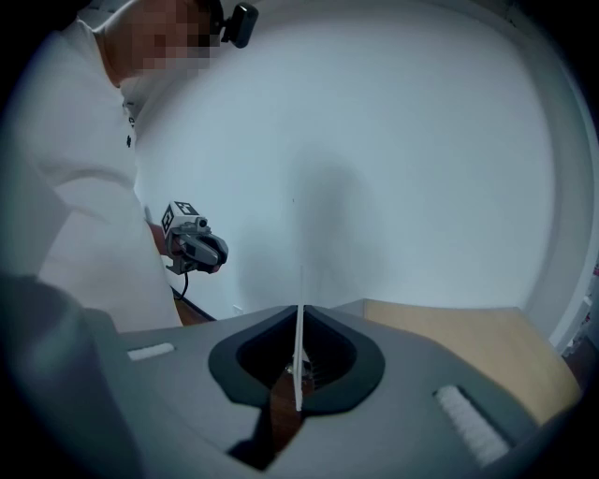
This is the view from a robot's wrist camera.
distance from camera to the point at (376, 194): 17.5in
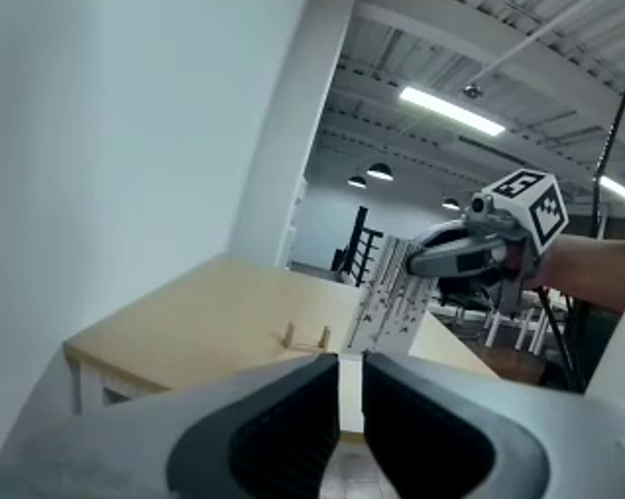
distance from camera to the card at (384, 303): 12.1in
